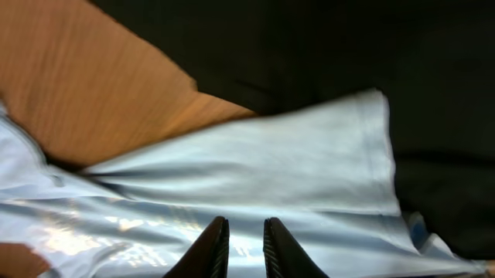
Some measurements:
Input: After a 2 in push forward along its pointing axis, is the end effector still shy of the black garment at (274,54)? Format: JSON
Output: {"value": true}
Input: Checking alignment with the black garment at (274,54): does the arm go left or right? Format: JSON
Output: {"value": "right"}
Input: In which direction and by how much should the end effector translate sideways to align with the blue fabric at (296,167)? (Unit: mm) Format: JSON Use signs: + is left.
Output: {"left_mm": -48}
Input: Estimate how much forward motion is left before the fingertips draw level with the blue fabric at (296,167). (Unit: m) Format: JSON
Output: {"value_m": 0.136}
